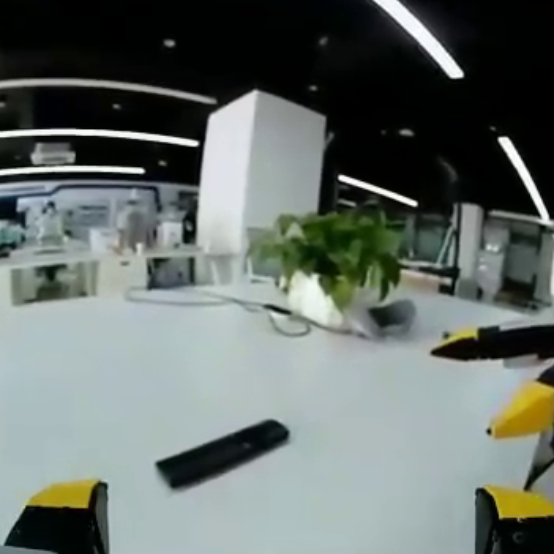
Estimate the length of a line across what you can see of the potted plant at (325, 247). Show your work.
Physical size ~ 28.8 cm
Edge pixels: (299, 217), (373, 303)
Size in the image = sqrt((373 - 299)**2 + (303 - 217)**2) = 113 px
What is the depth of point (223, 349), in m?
0.618
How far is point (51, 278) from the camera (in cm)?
280.0
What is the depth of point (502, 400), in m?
0.478
